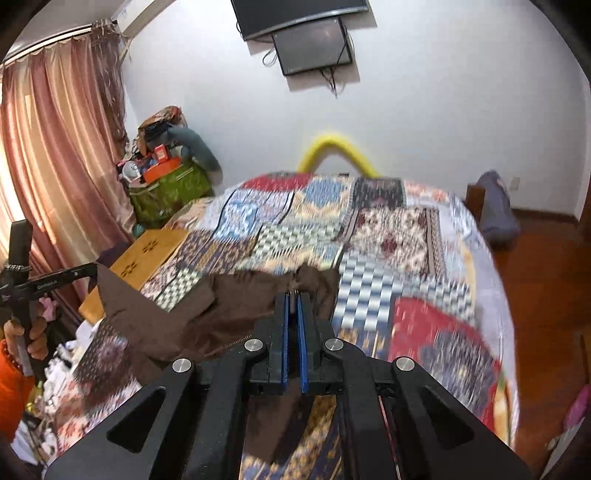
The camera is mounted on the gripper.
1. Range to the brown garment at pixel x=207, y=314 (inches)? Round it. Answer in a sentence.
Seen from the camera, the brown garment at pixel x=207, y=314 lies at a depth of 14 inches.
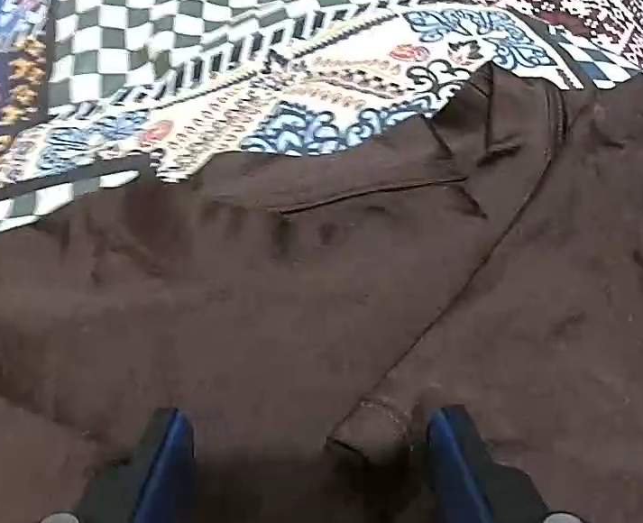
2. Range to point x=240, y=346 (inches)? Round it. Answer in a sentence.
Seen from the camera, point x=240, y=346 lies at a depth of 5 inches.
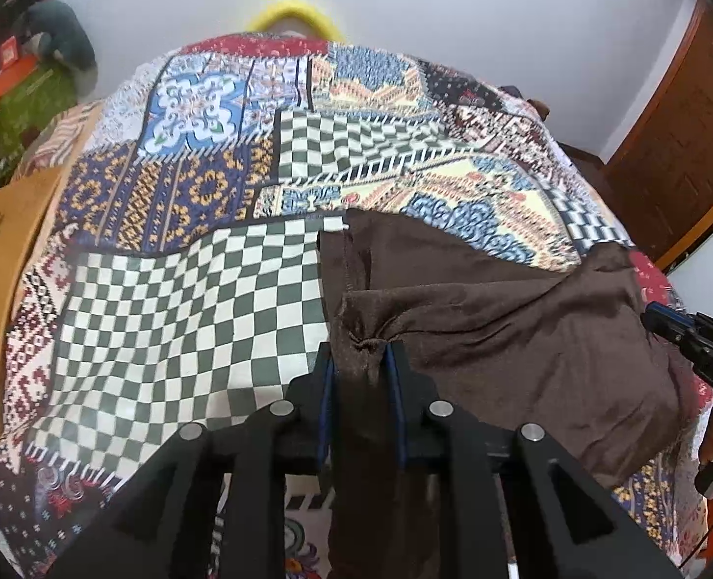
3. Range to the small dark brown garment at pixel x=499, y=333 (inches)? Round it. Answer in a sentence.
Seen from the camera, the small dark brown garment at pixel x=499, y=333 lies at a depth of 5 inches.
